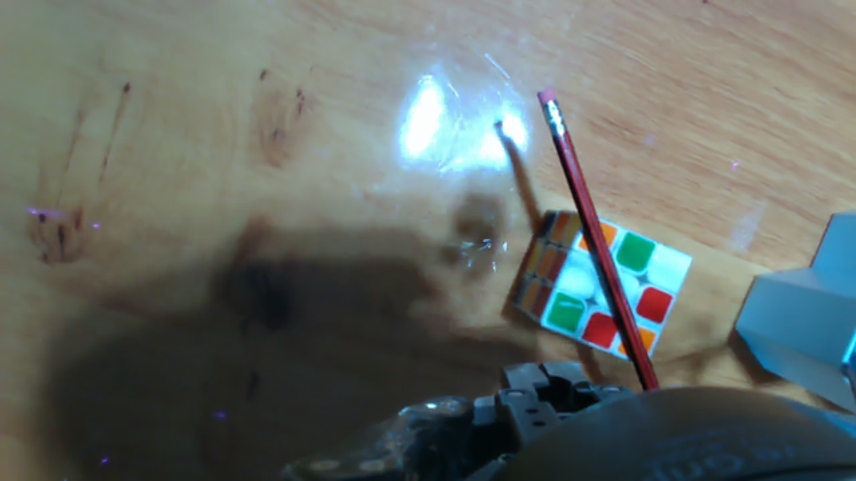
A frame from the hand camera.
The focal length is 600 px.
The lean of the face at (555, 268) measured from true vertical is 2 degrees.
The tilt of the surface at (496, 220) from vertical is 90 degrees.
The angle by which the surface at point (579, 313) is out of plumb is 88 degrees.
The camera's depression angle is 83 degrees.
